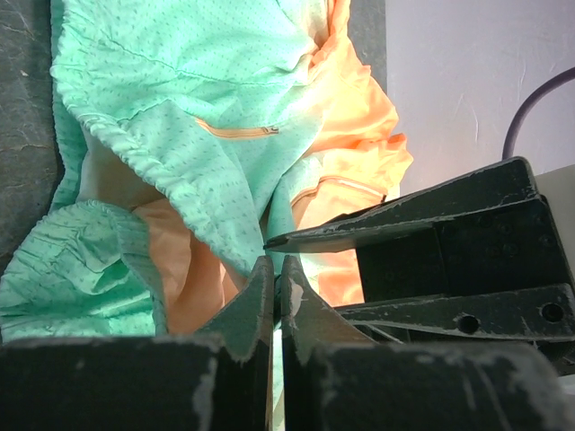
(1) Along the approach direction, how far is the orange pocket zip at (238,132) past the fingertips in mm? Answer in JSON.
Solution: {"answer_mm": 199}
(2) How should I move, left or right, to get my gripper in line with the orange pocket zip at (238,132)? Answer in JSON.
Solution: {"answer": "left"}
